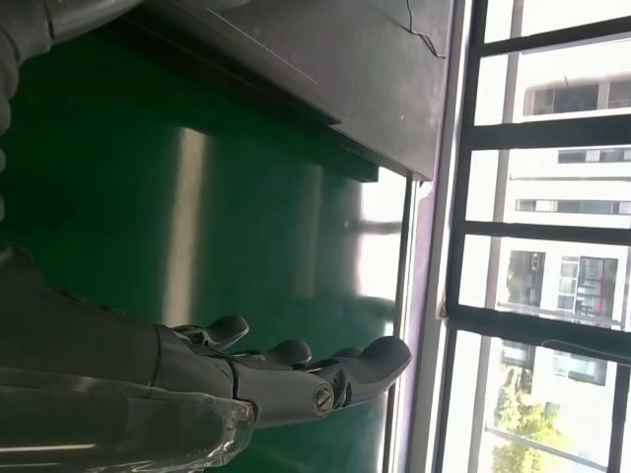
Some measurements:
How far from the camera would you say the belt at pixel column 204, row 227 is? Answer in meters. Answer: 0.406
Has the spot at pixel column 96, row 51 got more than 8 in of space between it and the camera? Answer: yes
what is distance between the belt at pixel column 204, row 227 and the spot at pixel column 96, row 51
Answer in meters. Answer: 0.172
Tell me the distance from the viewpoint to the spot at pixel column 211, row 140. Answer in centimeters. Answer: 40.4
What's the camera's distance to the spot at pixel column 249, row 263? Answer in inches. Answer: 18.2
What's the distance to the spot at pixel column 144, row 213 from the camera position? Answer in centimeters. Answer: 35.1
